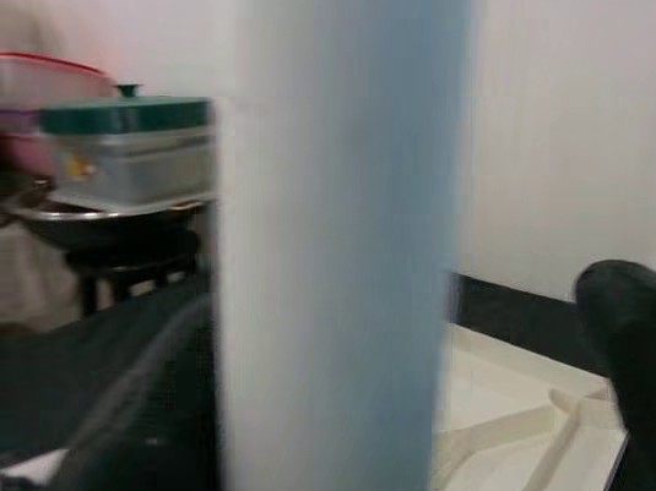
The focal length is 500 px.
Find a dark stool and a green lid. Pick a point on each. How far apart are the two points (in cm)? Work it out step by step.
Dark stool: at (124, 267), depth ≈ 95.5 cm
Green lid: at (124, 114), depth ≈ 84.0 cm
Gap across the image ≈ 27.6 cm
Depth gap = 95.5 − 84.0 = 11.5 cm
Straight-line distance = √(gap across the image² + depth gap²) = √(27.6² + 11.5²) = 29.9 cm
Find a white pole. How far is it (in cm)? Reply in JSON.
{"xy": [339, 110], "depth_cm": 5.6}
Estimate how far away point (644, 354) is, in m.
0.076
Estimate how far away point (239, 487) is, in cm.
6.4
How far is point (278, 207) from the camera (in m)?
0.060
